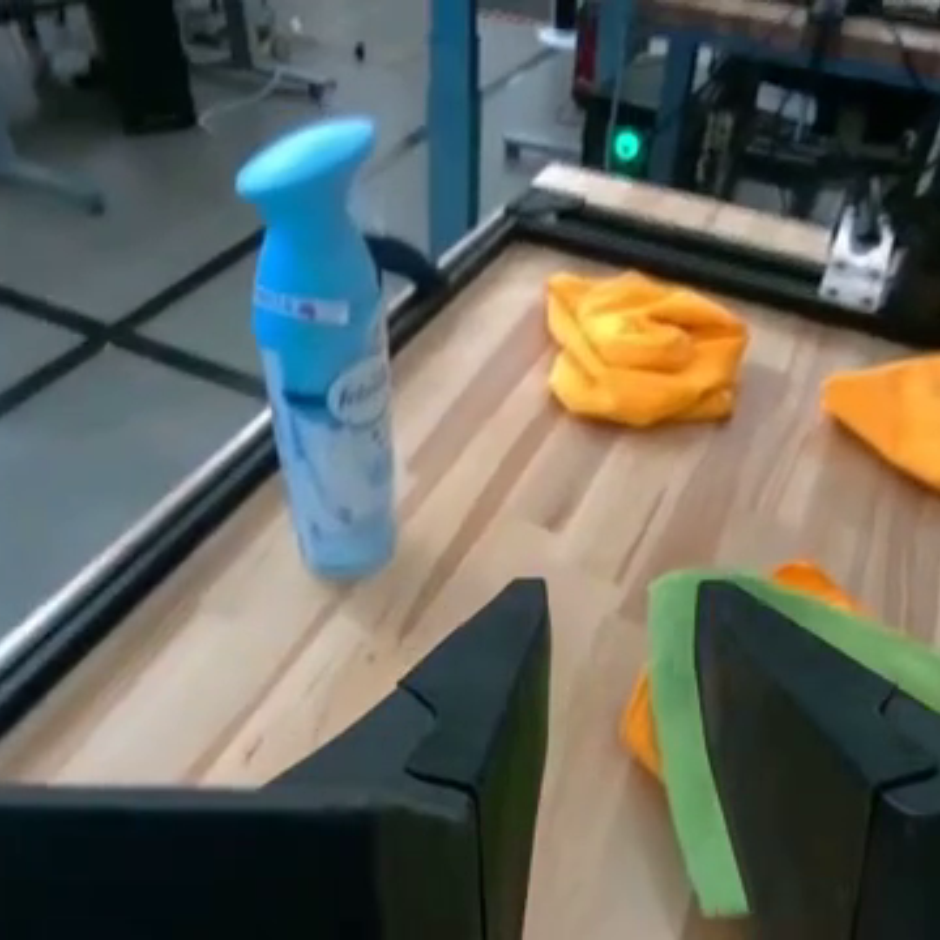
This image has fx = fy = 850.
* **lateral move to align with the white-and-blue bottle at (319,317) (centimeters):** 11 left
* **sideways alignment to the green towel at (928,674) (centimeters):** 17 right
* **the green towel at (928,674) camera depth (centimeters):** 41
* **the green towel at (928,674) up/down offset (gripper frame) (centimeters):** 17 down
